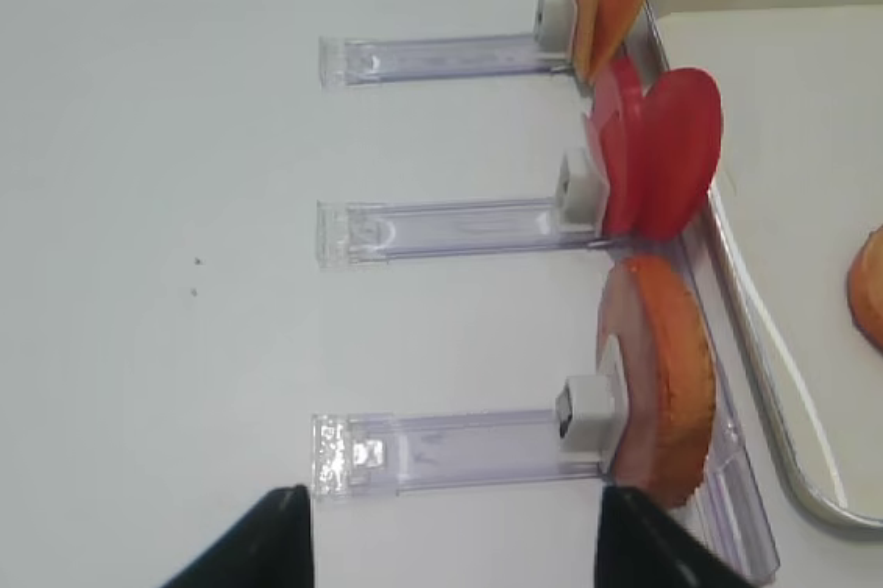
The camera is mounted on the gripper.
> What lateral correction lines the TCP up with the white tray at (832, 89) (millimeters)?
Something like 230 millimetres right.
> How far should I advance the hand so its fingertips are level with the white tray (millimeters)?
It's 373 millimetres.
